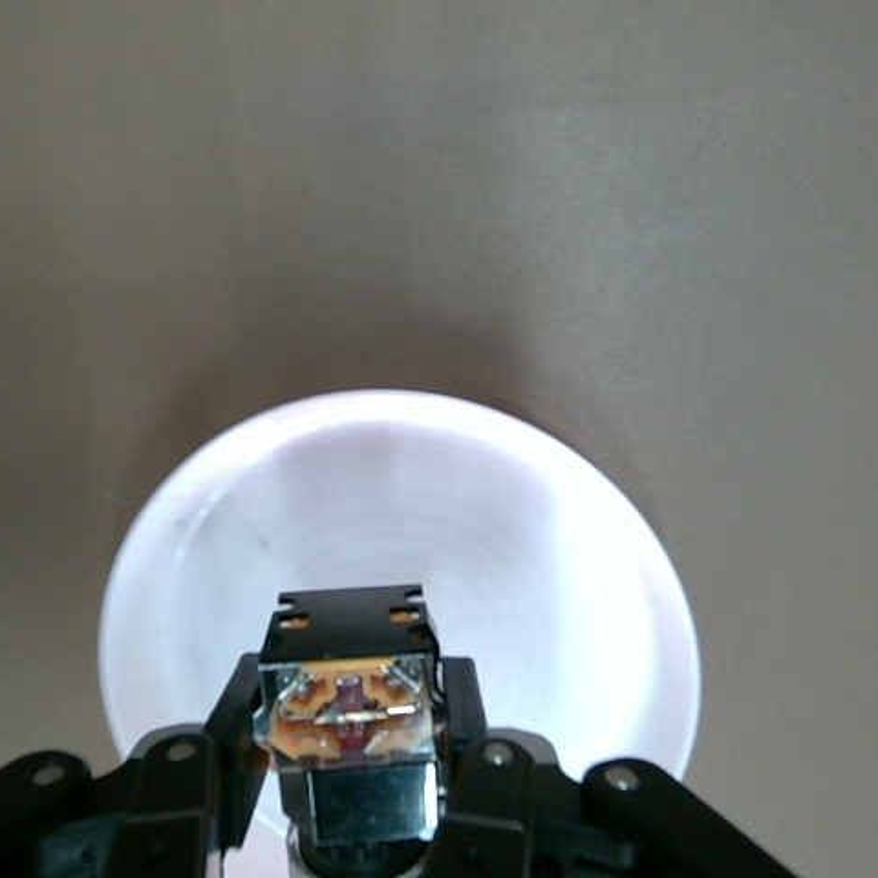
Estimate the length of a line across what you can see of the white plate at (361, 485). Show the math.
Physical size ~ 17.3 cm
Edge pixels: (116, 564), (682, 594)
Apparent size = sqrt((682 - 116)**2 + (594 - 564)**2) = 567 px
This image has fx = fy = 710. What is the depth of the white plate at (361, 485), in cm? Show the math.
Distance = focal length * physical size / apparent size = 710 * 17.3 / 567 = 21.7 cm
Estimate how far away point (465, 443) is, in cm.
21.0
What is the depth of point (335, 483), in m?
0.219
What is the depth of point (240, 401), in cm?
22.4
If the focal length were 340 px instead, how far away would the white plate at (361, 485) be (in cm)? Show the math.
Distance = focal length * physical size / apparent size = 340 * 17.3 / 567 = 10.4 cm
